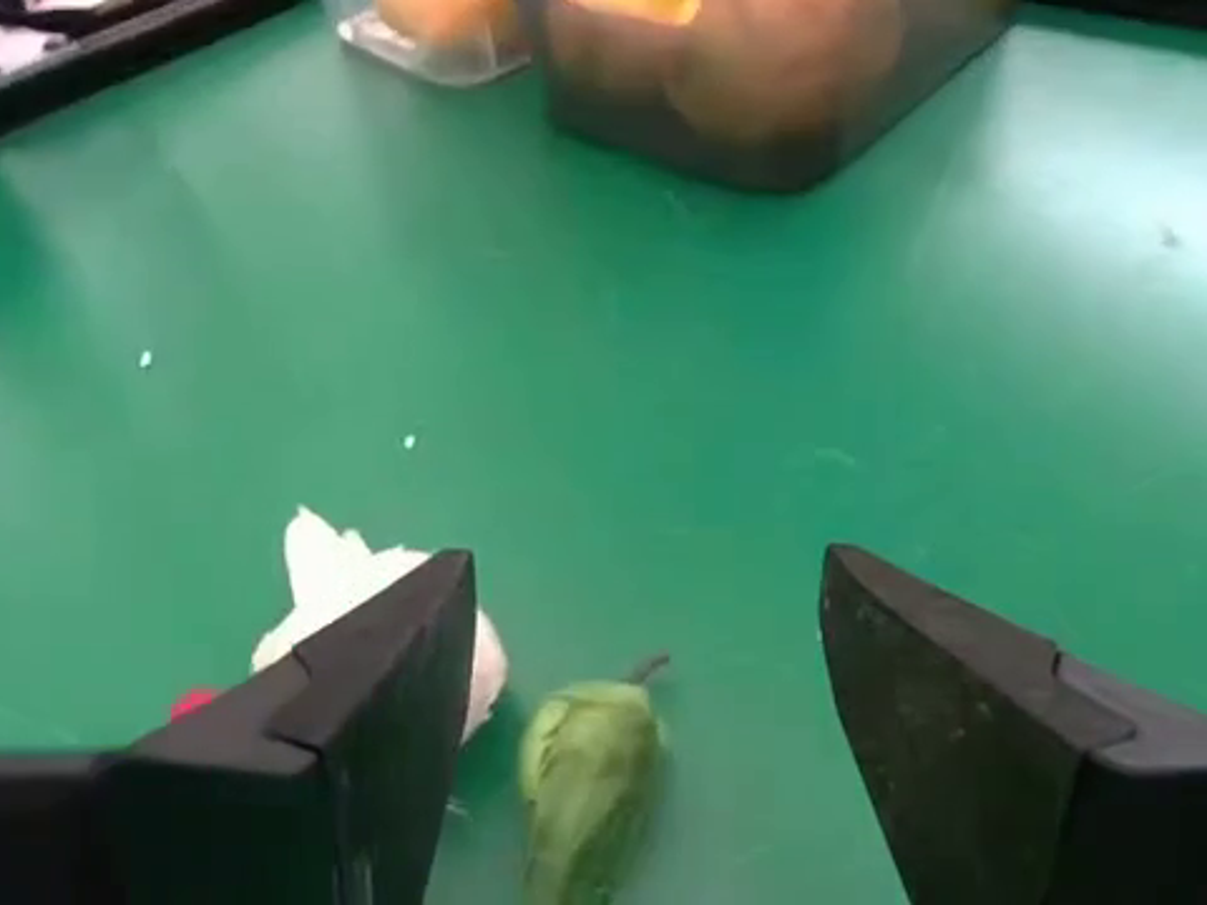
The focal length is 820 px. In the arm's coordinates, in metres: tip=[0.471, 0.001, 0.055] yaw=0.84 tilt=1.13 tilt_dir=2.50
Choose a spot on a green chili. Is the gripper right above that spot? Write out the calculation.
Green chili: pixel (587, 760)
Spot straight below the gripper: (690, 773)
Offset right in the picture ≈ -0.016 m
Offset up in the picture ≈ -0.005 m
Picture right, in the arm's axes = (cos(yaw), sin(yaw)) = (cos(0.84), sin(0.84)) = (0.667, 0.745)
Picture up, in the arm's axes = (-sin(yaw), cos(yaw)) = (-0.745, 0.667)
Move = offset right × picture right + offset up × picture up = -0.016 × (0.667, 0.745) + (-0.005) × (-0.745, 0.667) = (-0.007, -0.015) m
Goal = tip + move = (0.471, 0.001) + (-0.007, -0.015) = (0.464, -0.014) m
Distance to move = √((-0.007)² + (-0.015)²) = 0.017 m
Lined up (within 0.02 m)? 0.017 < 0.02, so yes
